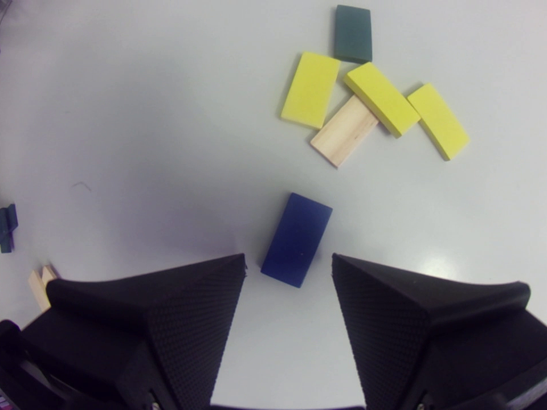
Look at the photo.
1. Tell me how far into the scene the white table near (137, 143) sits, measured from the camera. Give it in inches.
approximately 5.3 inches
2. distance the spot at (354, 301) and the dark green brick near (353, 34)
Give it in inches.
approximately 5.4 inches
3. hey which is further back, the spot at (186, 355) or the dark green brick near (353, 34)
the dark green brick near (353, 34)
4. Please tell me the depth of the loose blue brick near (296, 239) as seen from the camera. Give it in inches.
approximately 4.8 inches
